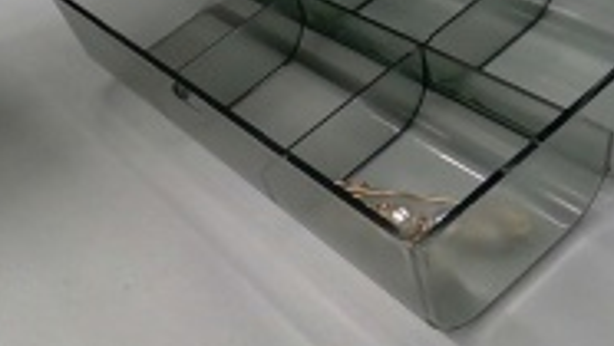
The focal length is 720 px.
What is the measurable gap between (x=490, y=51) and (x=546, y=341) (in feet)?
0.34

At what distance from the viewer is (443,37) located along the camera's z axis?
218 millimetres

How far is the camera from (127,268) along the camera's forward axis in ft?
0.71

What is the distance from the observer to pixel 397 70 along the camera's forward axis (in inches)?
8.95

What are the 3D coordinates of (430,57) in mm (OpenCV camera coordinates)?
(35, -32, 210)

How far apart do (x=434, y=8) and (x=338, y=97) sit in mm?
51

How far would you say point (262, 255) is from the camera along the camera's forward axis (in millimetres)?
208

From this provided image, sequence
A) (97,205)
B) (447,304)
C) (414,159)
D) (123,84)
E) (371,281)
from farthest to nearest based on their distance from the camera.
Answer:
(123,84) → (97,205) → (414,159) → (371,281) → (447,304)

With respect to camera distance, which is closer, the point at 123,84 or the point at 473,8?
the point at 473,8

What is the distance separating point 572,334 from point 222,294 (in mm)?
92

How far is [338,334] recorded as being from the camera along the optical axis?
18.5 cm

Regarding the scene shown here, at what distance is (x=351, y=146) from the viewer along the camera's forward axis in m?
0.23

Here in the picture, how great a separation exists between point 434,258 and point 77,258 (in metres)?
0.13

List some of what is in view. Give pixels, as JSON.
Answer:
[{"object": "pearl pin", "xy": [397, 205]}]

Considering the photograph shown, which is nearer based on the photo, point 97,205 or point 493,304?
point 493,304

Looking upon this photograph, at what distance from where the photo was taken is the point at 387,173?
0.708 ft

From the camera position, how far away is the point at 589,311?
17.2 cm

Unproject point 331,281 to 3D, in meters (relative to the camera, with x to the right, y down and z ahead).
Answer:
(0.007, 0.030, 0.196)
